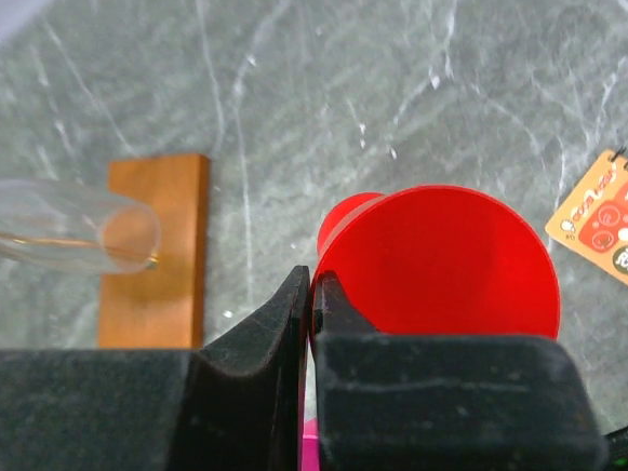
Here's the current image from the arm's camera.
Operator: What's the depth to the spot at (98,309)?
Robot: 49.3 cm
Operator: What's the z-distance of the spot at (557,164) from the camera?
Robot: 33.8 cm
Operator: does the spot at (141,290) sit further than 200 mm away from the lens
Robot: yes
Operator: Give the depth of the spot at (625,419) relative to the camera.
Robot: 30.7 cm
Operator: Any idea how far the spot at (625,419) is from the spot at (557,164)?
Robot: 20.1 cm
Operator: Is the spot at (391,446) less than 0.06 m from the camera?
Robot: yes
